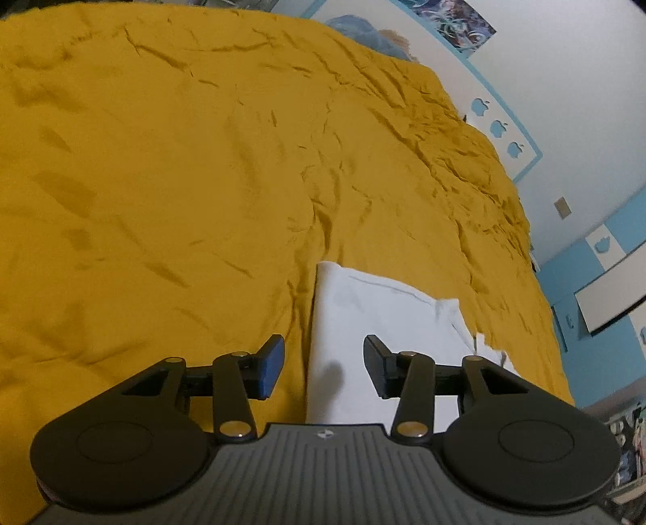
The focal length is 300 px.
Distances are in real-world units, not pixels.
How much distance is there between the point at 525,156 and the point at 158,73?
1.91 meters

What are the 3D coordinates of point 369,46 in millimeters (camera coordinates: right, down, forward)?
(187, -902, 970)

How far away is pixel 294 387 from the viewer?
0.572 feet

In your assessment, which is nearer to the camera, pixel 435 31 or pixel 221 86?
pixel 221 86

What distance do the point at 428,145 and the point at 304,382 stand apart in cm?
103.6

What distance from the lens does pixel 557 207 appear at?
5.232 ft

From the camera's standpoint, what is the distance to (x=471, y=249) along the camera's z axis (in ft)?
1.83

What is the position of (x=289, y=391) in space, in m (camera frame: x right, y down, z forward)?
(-0.020, 0.073, 0.170)

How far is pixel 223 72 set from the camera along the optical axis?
343 mm

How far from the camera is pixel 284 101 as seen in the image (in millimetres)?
403

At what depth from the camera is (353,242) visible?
301 mm

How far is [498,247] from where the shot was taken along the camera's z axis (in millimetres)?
760

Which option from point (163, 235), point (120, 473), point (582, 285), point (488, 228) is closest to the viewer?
point (120, 473)

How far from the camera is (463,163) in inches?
40.64

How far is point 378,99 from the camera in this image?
86.7 centimetres

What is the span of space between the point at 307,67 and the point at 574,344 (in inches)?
78.13

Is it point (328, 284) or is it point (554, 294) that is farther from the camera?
point (554, 294)

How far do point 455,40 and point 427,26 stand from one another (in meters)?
0.17

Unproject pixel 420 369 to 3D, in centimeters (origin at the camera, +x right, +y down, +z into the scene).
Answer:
(3.2, 3.3, 9.2)

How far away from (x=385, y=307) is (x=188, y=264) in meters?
0.17

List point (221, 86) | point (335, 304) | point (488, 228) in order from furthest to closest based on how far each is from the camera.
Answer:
1. point (488, 228)
2. point (221, 86)
3. point (335, 304)

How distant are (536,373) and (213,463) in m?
0.62

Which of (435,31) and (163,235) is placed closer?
(163,235)
